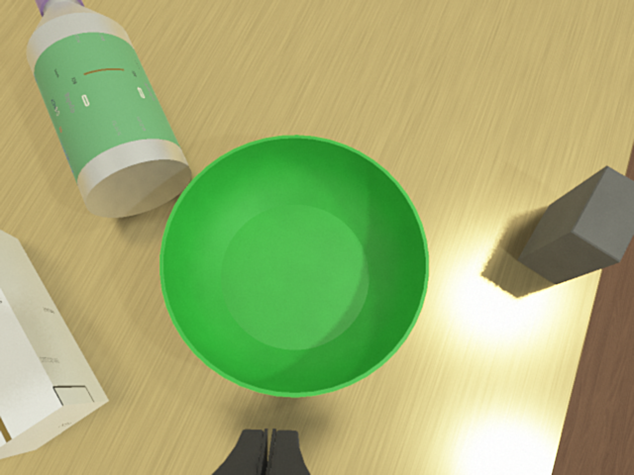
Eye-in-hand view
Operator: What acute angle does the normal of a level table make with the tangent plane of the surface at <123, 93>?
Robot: Approximately 61°.
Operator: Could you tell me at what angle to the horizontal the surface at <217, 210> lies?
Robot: Approximately 52°.
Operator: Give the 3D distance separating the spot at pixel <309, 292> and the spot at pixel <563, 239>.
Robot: Approximately 16 centimeters.
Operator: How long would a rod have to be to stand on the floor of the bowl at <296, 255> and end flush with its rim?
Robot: Approximately 5 centimeters.
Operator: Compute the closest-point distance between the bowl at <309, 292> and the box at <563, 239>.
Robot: Approximately 8 centimeters.
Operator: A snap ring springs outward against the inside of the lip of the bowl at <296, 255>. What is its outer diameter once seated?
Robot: Approximately 15 centimeters.
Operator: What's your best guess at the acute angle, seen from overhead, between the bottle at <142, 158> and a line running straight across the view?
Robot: Approximately 63°.
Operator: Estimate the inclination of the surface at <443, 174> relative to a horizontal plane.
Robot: Approximately 0°.
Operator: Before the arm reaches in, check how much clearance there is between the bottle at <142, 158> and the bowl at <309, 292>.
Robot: Approximately 2 centimeters.
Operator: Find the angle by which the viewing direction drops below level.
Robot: Approximately 73°.
